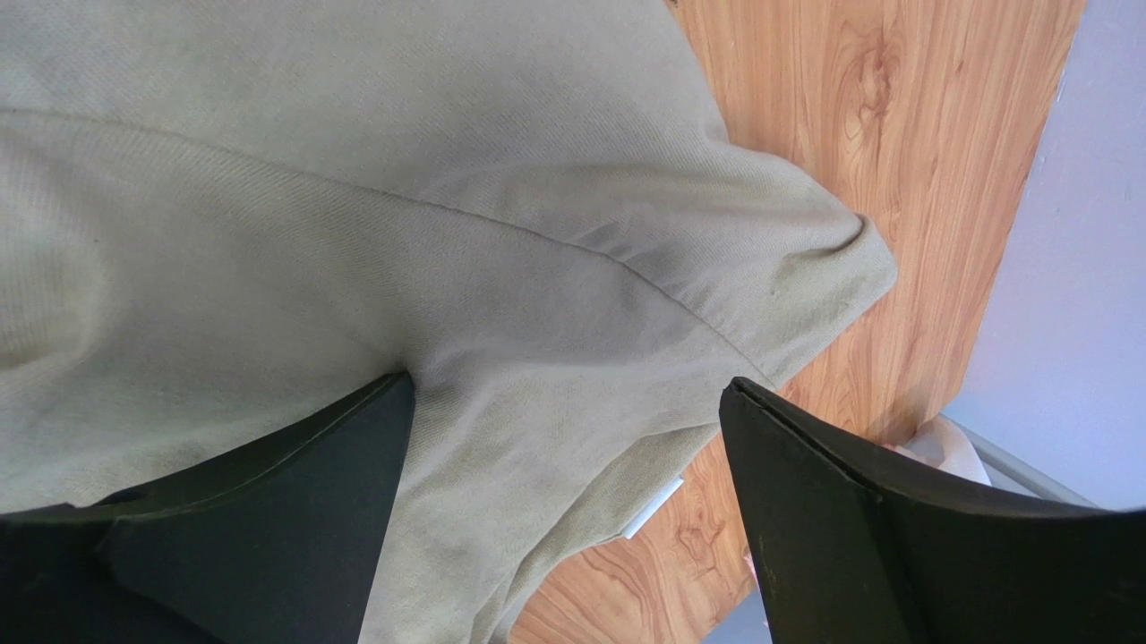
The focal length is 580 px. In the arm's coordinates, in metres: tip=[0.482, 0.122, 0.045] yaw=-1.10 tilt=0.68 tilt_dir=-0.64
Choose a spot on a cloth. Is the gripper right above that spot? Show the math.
Cloth: at (344, 190)
Going straight down, the gripper lands at: (523, 350)
Offset right in the picture ≈ -0.036 m
Offset up in the picture ≈ 0.053 m
Picture right, in the arm's axes = (cos(yaw), sin(yaw)) = (cos(-1.10), sin(-1.10)) = (0.454, -0.891)
Picture up, in the arm's axes = (-sin(yaw), cos(yaw)) = (0.891, 0.454)
Move = offset right × picture right + offset up × picture up = -0.036 × (0.454, -0.891) + 0.053 × (0.891, 0.454) = (0.031, 0.056) m
Goal = tip + move = (0.482, 0.122) + (0.031, 0.056) = (0.513, 0.178) m
Length of the move = √(0.031² + 0.056²) = 0.064 m
Lined up (within 0.02 m)? 0.064 ≥ 0.02, so no
